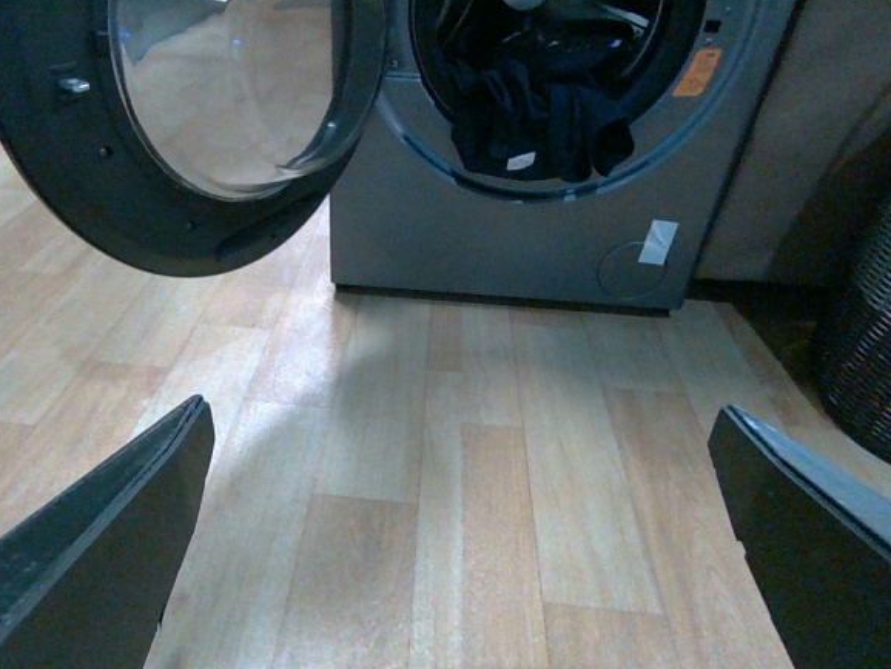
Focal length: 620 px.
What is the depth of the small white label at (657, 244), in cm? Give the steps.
Physical size ≈ 7.7 cm
Edge pixels: (651, 264), (666, 222)
Size in pixels = √((666 − 651)² + (264 − 222)²) = 45 px
Distance = focal length × physical size ÷ size in pixels = 620 × 7.7 ÷ 45 = 106.1 cm
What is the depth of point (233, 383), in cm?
89.9
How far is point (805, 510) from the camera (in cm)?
7.9
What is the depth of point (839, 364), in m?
0.929
